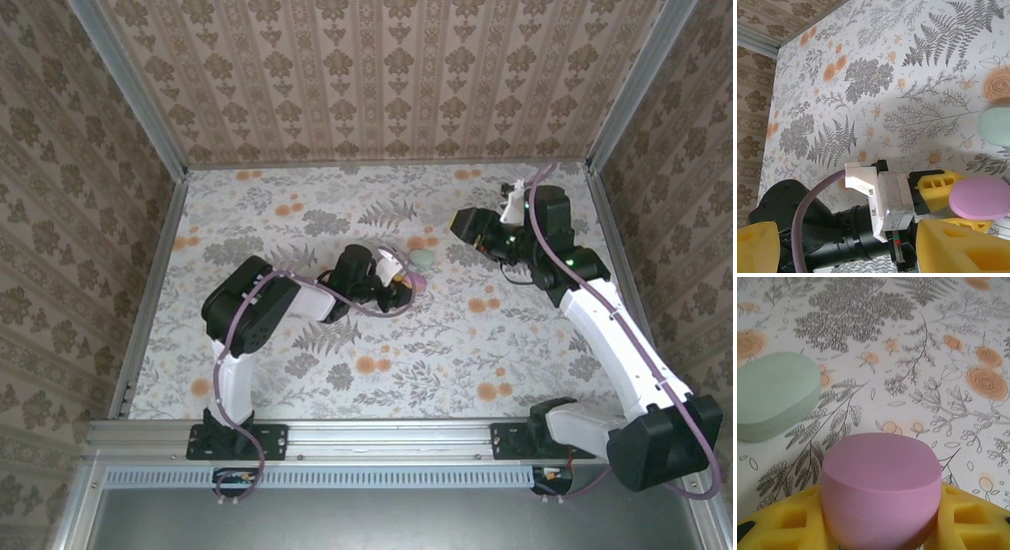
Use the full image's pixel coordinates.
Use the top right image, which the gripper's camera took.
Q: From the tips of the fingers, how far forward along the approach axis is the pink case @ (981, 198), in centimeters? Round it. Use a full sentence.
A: Along the gripper's pointing direction, the pink case @ (981, 198) lies ahead of the fingertips by 15 cm.
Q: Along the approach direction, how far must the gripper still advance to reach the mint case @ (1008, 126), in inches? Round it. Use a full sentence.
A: The axial distance from the jaws to the mint case @ (1008, 126) is 8 in.
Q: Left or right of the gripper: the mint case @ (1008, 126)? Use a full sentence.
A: To bring the tool in line with the mint case @ (1008, 126), nudge it right.
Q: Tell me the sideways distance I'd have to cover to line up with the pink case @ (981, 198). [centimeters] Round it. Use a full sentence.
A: The side offset from the fingertips to the pink case @ (981, 198) works out to 13 cm right.
